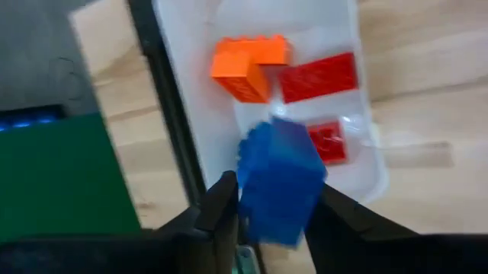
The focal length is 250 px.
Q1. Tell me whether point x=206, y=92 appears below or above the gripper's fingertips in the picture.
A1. In the picture, point x=206, y=92 is above the gripper's fingertips.

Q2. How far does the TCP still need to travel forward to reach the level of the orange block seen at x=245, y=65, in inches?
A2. 4.5 in from the fingertips.

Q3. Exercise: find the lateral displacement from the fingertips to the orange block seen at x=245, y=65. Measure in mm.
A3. 11 mm left, approximately.

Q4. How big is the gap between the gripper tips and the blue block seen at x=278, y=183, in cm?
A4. About 3.4 cm straight-line.

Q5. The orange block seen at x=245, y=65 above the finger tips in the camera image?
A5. Yes.

